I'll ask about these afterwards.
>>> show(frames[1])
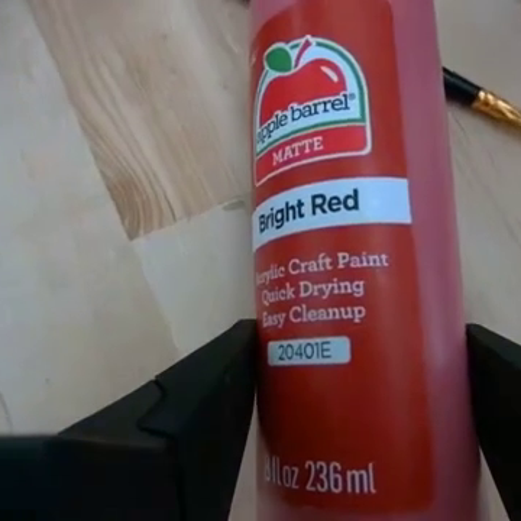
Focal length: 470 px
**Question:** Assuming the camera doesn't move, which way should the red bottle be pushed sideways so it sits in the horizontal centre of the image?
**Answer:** left

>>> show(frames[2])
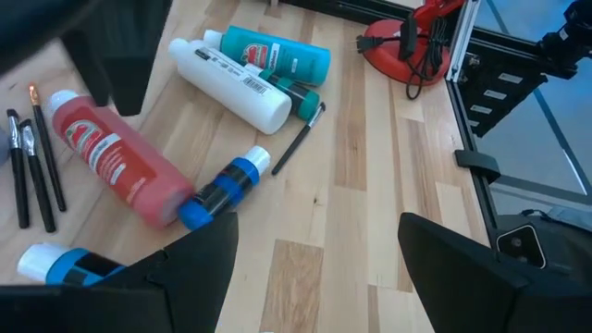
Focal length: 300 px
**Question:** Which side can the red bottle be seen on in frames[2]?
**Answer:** left

